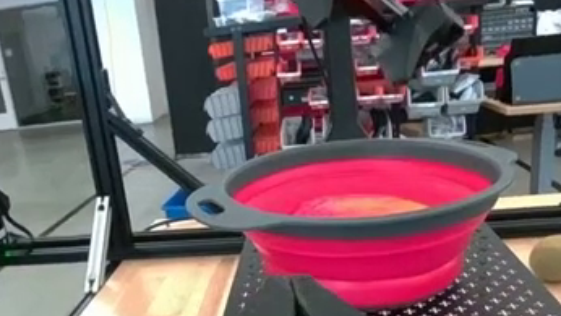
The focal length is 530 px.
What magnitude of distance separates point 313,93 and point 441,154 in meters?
2.135

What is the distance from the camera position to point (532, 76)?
7.256 ft

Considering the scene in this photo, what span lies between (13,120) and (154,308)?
5378 mm

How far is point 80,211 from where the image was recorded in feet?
11.204

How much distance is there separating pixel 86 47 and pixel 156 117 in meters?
4.627

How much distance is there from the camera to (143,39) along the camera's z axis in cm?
514.8

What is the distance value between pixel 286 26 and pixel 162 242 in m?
1.908

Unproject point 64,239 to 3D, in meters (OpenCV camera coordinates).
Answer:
(-0.374, 0.139, 0.862)

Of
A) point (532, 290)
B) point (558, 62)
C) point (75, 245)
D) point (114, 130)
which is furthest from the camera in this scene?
point (558, 62)

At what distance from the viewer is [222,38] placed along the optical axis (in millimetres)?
2834

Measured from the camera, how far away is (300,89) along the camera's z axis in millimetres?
2581

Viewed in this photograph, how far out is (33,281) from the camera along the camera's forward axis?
9.001 ft

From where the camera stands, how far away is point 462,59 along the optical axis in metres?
2.286

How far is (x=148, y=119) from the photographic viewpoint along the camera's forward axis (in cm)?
525.2

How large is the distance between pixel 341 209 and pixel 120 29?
5115 millimetres

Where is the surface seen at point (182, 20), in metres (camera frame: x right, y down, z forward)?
(-0.843, -1.157, 4.482)

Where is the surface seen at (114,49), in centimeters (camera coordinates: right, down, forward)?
(-164.4, -106.2, 512.1)

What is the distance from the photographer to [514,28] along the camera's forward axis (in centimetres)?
399.7

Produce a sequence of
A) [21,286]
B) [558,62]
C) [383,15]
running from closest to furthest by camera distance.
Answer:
[383,15] → [558,62] → [21,286]

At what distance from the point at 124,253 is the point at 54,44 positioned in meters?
5.019

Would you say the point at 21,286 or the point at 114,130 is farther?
the point at 21,286

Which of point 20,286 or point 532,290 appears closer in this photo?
point 532,290

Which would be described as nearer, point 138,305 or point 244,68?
point 138,305
